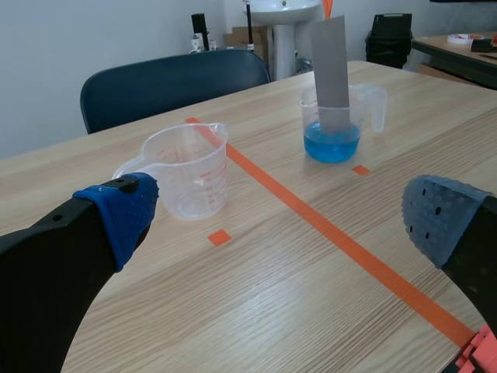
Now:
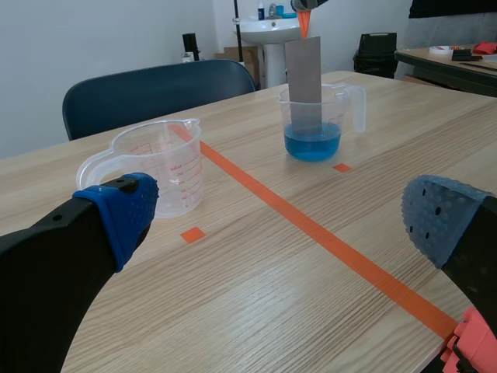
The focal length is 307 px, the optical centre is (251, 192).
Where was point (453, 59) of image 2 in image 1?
[473, 50]
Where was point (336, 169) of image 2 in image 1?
[355, 171]
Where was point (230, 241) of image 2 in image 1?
[255, 244]
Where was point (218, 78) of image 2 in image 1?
[233, 68]
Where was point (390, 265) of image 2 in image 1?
[410, 273]
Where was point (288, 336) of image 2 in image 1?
[315, 340]
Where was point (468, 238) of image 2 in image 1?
on the gripper
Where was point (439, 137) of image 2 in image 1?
[457, 138]
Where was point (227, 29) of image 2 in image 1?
[237, 8]
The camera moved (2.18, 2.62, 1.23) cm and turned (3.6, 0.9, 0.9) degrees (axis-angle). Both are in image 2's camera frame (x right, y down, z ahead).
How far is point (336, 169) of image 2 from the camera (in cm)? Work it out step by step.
Same point in image 1: (355, 171)
Lens distortion: small
With the camera's turn undone = (355, 171) rotated by (-3.6, -0.9, -0.9) degrees = (349, 189)
Disparity in y = 189 - 169 = 20 px
Pixels from centre = 189 - 192 = -3 px
Depth = (focal length · move down - pixels from centre · move ahead) / disparity = (307 · 2.62 - (-3) · 1.23) / 20 = (804.34 - (-3.69)) / 20 = 808.03 / 20 = 40.4 cm
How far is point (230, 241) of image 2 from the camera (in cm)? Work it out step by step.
Same point in image 1: (255, 244)
Lens distortion: small
With the camera's turn undone = (255, 244) rotated by (-3.6, -0.9, -0.9) degrees = (251, 264)
Disparity in y = 264 - 241 = 23 px
Pixels from centre = 264 - 192 = 72 px
Depth = (focal length · move down - pixels from centre · move ahead) / disparity = (307 · 2.62 - 72 · 1.23) / 23 = (804.34 - 88.56) / 23 = 715.78 / 23 = 31.1 cm
